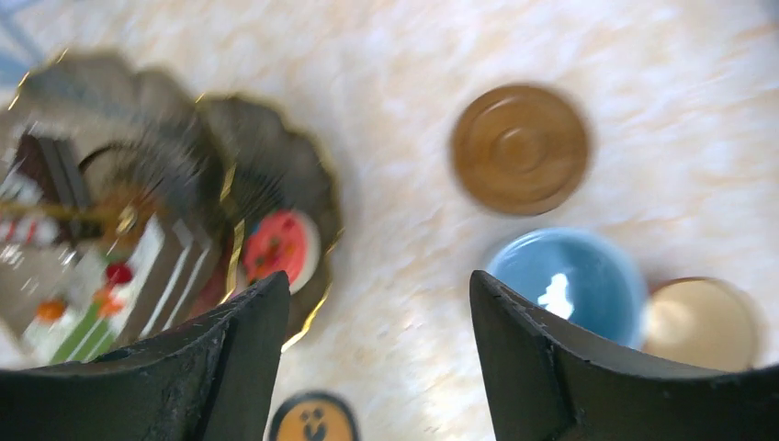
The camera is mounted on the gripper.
Q1. Horizontally in the frame, is the light blue mug to the right or left of the hand?
[a] left [b] right
A1. b

Q2. Please indicate whether the smiley-face coaster at (312,418) is to the left or right of the robot's gripper in the image.
[a] right [b] left
A2. b

Q3. Relative to the smiley-face coaster at (312,418), tell me if the round brown wooden coaster at (520,141) is right or left in the image.
[a] right [b] left
A3. a

Q4. As the frame is displayed, does the light blue mug sit down or up from the smiley-face coaster at (312,418)?
[a] up [b] down
A4. a

Q5. Does pushing the gripper 320 millimetres ahead make its fingertips undershoot the round brown wooden coaster at (520,141)?
[a] Yes [b] No
A5. b

